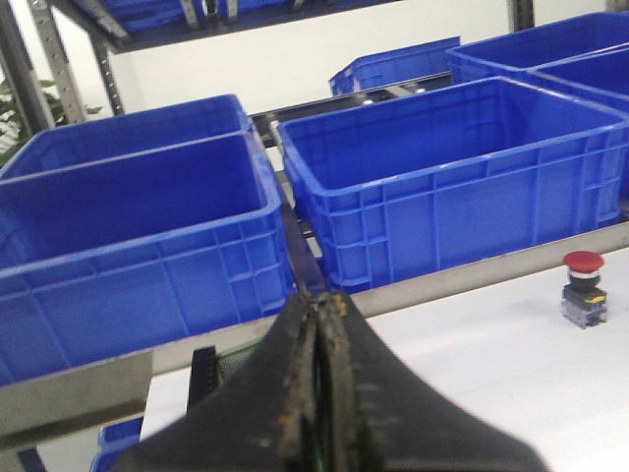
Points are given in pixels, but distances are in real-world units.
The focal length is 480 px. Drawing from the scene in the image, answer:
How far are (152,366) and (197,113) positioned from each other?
2.076 ft

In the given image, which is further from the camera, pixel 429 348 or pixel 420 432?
pixel 429 348

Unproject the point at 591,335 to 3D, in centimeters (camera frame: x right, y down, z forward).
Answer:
(28.7, 12.7, 50.7)

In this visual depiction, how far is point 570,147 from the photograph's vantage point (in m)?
0.595

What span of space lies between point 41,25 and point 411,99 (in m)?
1.145

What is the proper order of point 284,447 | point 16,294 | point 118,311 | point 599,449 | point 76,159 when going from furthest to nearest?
point 76,159 → point 118,311 → point 16,294 → point 599,449 → point 284,447

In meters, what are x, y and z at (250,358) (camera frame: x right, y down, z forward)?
(-0.012, 0.027, 0.089)

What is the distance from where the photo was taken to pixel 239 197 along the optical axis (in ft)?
2.736

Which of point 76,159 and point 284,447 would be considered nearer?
point 284,447

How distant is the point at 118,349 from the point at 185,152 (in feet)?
1.111

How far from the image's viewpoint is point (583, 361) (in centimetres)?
47.6

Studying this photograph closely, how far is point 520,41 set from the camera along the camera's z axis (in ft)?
3.821

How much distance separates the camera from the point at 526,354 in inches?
19.73

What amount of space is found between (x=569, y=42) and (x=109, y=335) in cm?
120.2

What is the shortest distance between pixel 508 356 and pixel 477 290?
0.135 metres

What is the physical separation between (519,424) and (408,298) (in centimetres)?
22.4

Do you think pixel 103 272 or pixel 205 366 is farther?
pixel 103 272

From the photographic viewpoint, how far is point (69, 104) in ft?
4.799

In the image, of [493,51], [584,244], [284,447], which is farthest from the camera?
[493,51]

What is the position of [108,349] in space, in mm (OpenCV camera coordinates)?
(-243, 159, 572)

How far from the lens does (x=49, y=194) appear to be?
2.520ft

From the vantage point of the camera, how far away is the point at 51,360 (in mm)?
560

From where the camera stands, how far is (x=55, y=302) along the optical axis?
526 millimetres
